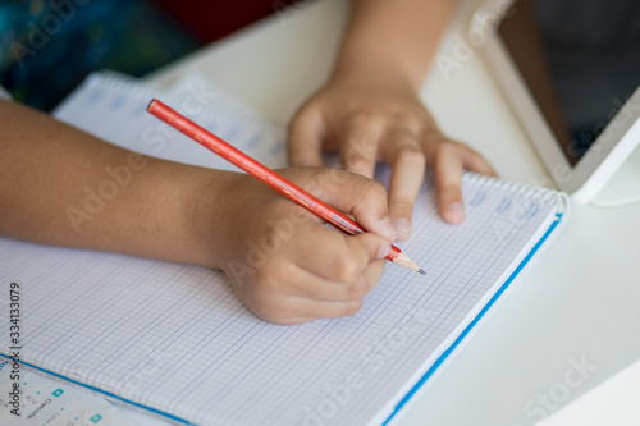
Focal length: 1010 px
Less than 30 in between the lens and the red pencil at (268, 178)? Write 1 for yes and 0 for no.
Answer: 1
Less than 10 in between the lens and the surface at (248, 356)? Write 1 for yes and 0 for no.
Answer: 0
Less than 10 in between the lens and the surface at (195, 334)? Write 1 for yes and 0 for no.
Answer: 0
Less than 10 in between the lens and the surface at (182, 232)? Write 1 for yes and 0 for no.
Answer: 0
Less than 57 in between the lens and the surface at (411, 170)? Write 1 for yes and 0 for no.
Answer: 1
